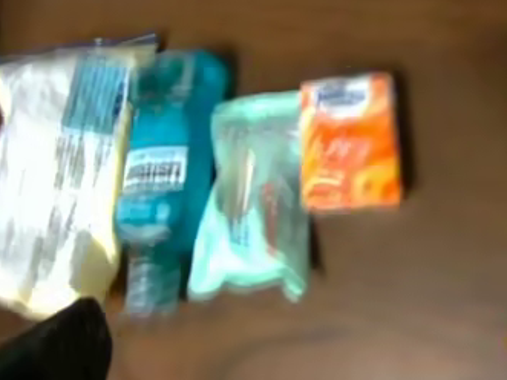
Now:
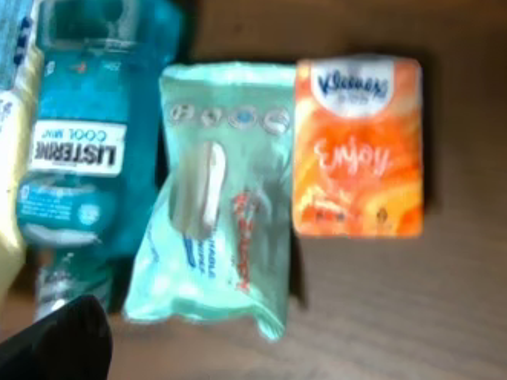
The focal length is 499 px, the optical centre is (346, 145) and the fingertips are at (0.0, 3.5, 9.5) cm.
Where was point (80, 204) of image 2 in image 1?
[156, 204]
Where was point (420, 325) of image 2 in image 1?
[412, 277]
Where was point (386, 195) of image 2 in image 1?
[369, 169]
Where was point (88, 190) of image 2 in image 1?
[161, 194]
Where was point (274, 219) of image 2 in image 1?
[295, 205]
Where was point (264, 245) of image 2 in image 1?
[287, 224]
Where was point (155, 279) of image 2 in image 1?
[209, 256]
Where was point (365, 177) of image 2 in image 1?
[353, 159]
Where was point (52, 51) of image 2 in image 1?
[138, 101]
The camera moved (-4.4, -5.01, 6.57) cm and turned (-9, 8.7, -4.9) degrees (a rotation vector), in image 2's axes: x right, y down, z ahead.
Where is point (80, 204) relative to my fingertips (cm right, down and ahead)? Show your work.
Same point in image 1: (156, 204)
Lens distortion: small
Corrected for the turn = (156, 204) rotated by (9, -8.7, 4.9) degrees = (63, 106)
Parallax in y = 106 − 204 = -98 px
Pixels from centre = 106 − 145 = -39 px
Depth = (focal length × move down − pixels from centre × move ahead) ÷ parallax = (499 × (-5.01) − (-39) × 6.57) ÷ (-98) = (-2499.99 − (-256.23)) ÷ (-98) = -2243.76 ÷ (-98) = 22.9 cm
Right of the camera = (x − centre x) × depth ÷ focal length = (80 − 346) × 22.9 ÷ 499 = -12.2 cm
Down from the camera = (y − centre y) × depth ÷ focal length = (204 − 145) × 22.9 ÷ 499 = 2.7 cm
Offset = (right, down, depth) − fingertips = (-12.2, 2.7, 22.9) − (0.0, 3.5, 9.5) = (-12.2, -0.8, 13.4) cm
Between the fingers? no
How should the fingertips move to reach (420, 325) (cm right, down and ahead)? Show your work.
Same point in image 1: (412, 277)
Lens distortion: small
Corrected for the turn = (412, 277) rotated by (9, -8.7, 4.9) degrees = (327, 197)
Parallax in y = 197 − 325 = -128 px
Pixels from centre = 197 − 145 = 52 px
Depth = (focal length × move down − pixels from centre × move ahead) ÷ parallax = (499 × (-5.01) − 52 × 6.57) ÷ (-128) = (-2499.99 − 341.64) ÷ (-128) = -2841.63 ÷ (-128) = 22.2 cm
Right of the camera = (x − centre x) × depth ÷ focal length = (420 − 346) × 22.2 ÷ 499 = 3.3 cm
Down from the camera = (y − centre y) × depth ÷ focal length = (325 − 145) × 22.2 ÷ 499 = 8.0 cm
Offset = (right, down, depth) − fingertips = (3.3, 8.0, 22.2) − (0.0, 3.5, 9.5) = (3.3, 4.5, 12.7) cm
Between the fingers? no
